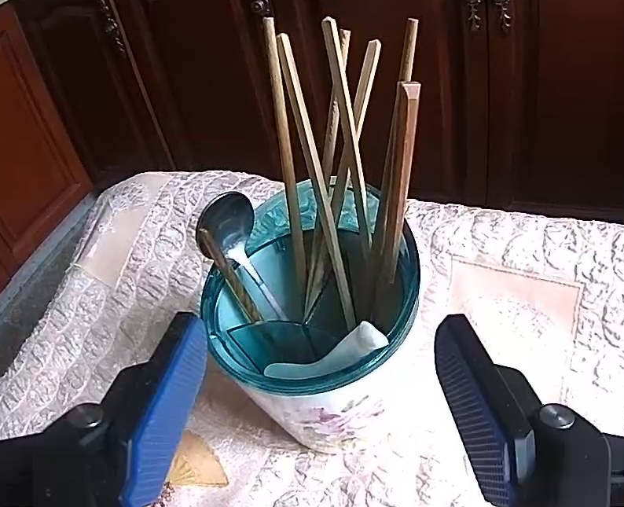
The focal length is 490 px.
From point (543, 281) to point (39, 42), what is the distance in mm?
1342

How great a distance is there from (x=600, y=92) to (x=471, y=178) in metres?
0.34

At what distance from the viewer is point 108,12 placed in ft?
3.13

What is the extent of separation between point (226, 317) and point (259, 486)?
4.87 inches

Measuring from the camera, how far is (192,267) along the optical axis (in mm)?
427

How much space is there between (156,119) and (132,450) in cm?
120.5

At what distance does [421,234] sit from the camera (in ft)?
1.21

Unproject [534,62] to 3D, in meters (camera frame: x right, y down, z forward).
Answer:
(0.397, -0.329, 0.744)

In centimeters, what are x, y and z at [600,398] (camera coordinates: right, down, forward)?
(19.8, 10.7, 28.4)

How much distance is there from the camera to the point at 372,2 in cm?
77.3

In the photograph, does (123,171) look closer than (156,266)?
No

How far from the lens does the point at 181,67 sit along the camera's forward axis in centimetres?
102.2

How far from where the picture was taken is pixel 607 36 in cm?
65.3

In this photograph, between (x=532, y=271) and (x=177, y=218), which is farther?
(x=177, y=218)

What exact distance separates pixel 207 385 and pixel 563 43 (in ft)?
2.52

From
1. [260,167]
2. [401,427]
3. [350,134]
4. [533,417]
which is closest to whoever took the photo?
[533,417]

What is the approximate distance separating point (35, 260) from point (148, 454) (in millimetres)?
1470

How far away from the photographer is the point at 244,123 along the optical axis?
1.08 meters

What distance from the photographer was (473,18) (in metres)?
0.73

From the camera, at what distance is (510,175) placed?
0.94 meters

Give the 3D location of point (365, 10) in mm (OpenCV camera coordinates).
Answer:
(98, -435, 790)

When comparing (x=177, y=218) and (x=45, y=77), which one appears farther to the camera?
(x=45, y=77)

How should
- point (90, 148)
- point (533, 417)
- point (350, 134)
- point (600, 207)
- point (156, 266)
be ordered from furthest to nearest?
point (90, 148), point (600, 207), point (156, 266), point (350, 134), point (533, 417)
